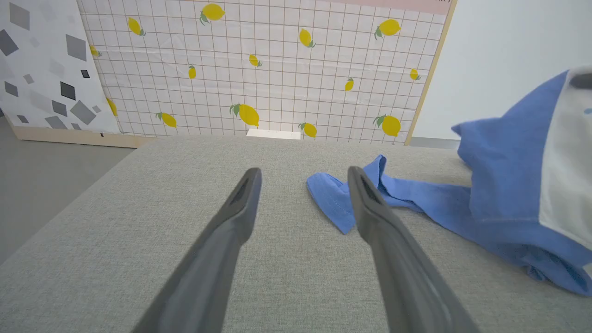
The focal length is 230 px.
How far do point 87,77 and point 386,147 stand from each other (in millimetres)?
1126

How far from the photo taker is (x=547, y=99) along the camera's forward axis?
201 millimetres

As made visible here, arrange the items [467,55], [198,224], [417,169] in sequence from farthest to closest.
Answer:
[467,55] > [417,169] > [198,224]

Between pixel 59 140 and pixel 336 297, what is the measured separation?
1437 millimetres

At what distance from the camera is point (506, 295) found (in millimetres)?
194

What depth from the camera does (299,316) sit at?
177 mm

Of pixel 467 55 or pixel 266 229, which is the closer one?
pixel 266 229

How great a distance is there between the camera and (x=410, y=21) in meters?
0.768

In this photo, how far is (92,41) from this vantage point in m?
0.811

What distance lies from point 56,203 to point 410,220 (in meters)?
1.084

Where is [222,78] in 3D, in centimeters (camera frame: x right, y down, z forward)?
(-27.6, -30.8, 88.2)

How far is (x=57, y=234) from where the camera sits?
234mm

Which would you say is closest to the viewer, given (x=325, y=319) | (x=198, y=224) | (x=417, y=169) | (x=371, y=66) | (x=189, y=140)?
(x=325, y=319)

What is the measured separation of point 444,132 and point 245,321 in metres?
1.329

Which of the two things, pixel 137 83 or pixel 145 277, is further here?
pixel 137 83

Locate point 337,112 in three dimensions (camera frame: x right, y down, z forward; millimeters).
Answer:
(180, -188, 945)

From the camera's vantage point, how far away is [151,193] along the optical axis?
0.967 ft

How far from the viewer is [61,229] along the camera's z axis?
24.0 cm

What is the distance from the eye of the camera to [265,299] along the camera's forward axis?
0.612 feet

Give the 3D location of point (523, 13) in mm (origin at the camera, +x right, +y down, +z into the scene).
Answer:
(951, -597, 881)

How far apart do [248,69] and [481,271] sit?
0.865 meters

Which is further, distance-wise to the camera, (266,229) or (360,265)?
(266,229)

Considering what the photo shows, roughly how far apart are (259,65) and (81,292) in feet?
2.676
